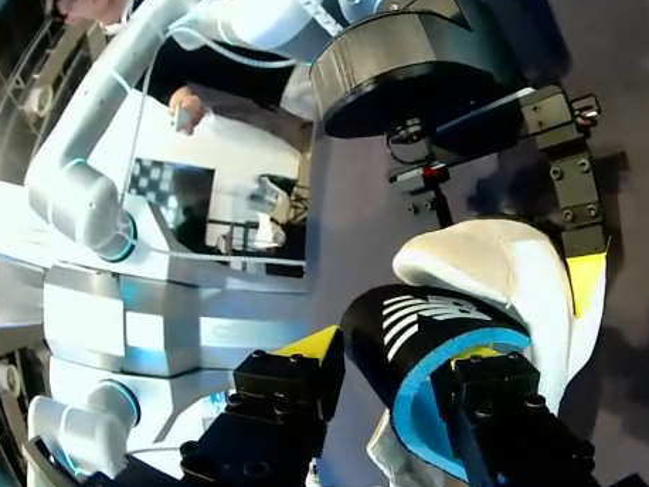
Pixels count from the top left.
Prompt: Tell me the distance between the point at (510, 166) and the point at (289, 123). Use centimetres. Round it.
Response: 309 centimetres

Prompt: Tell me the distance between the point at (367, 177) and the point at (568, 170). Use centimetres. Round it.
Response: 30 centimetres

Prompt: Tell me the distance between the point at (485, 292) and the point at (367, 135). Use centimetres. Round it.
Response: 8 centimetres

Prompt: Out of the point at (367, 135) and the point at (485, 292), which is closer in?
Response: The point at (485, 292)

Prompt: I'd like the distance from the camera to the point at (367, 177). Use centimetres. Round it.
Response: 39 centimetres

